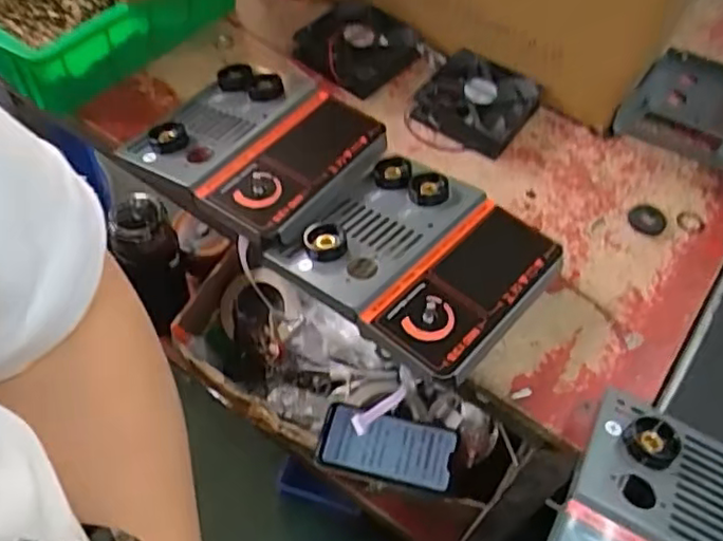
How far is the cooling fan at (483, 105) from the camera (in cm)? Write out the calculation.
Opposite edges: (431, 77), (522, 127)
Actual span ≈ 9.5 cm
Span in pixels = sqrt((522 - 431)^2 + (127 - 77)^2) = 104 px
Focal length ≈ 690 px
Depth = focal length * actual span / span in pixels = 690 * 9.5 / 104 = 63.0 cm
